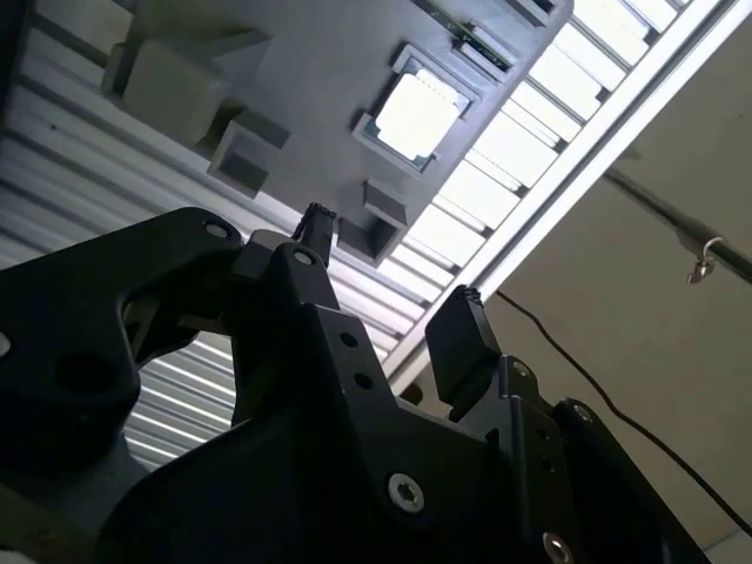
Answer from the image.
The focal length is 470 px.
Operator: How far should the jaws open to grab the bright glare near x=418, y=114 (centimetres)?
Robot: Around 4.2 cm
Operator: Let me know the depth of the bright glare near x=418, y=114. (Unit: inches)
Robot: Around 11.4 in
